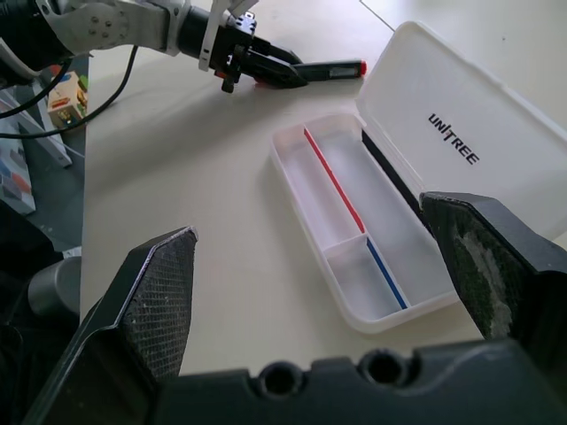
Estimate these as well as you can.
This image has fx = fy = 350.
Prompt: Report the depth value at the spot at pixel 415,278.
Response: Estimated at 24.2 centimetres.

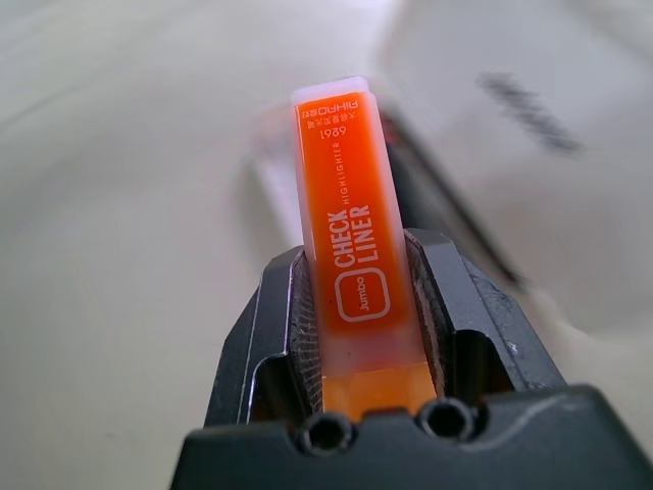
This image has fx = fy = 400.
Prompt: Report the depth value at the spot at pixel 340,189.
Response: Estimated at 9.8 centimetres.

